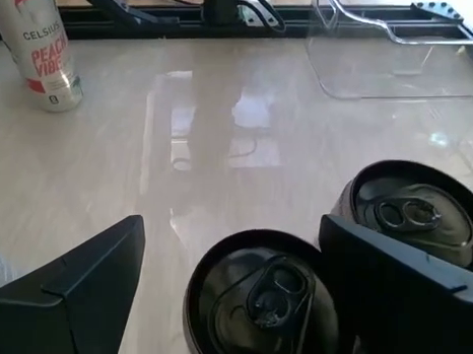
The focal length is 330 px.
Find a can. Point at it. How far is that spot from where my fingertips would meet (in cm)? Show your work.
Where the fingertips would meet: at (237, 227), depth ≈ 10.9 cm
Can: at (21, 8), depth ≈ 29.3 cm
Forward = object depth − fingertip depth = 29.3 − 10.9 = 18.4 cm
Right of the fingertips ≈ -17.6 cm
Down from the fingertips ≈ -16.6 cm
Total distance = √(forward² + right² + down²) = √(18.4² + (-17.6)² + (-16.6)²) = 30.4 cm
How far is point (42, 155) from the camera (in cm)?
35.1
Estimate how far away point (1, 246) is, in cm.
28.4
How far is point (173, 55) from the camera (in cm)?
47.6
